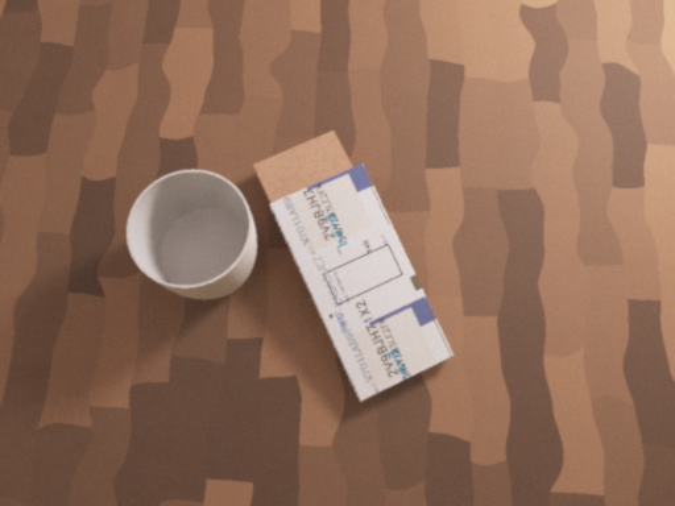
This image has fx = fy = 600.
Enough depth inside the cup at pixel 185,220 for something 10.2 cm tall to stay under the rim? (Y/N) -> N
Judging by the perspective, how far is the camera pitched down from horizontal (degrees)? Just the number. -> 74
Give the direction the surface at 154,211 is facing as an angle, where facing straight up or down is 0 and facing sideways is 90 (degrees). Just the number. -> 87
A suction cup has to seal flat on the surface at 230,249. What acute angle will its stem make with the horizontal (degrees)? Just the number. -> 90
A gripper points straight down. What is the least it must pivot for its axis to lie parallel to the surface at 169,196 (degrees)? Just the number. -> 3
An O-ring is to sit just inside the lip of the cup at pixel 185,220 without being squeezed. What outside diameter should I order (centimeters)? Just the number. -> 7.6
